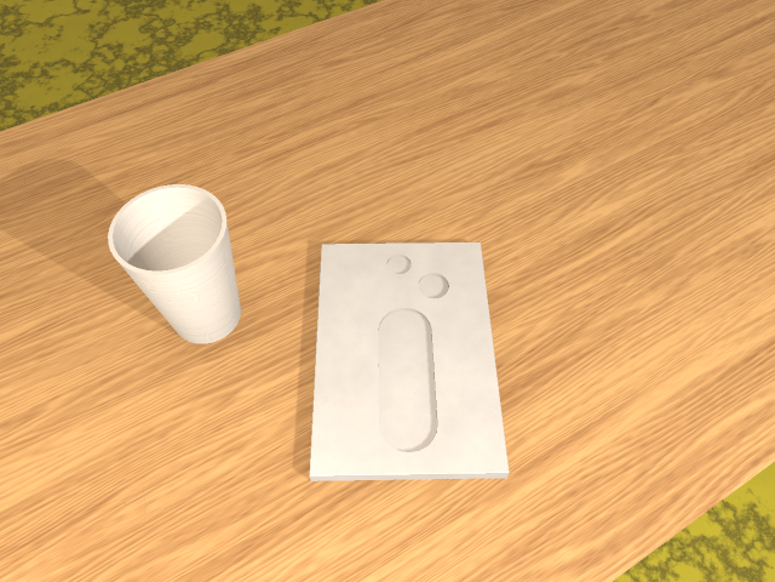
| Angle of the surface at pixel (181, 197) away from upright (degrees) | 6 deg |
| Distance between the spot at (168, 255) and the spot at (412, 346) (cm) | 19.3 cm |
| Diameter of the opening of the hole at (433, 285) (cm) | 2.4 cm |
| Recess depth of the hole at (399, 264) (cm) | 0.3 cm |
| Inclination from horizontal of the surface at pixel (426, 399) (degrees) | 0 deg |
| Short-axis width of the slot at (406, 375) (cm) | 4.0 cm |
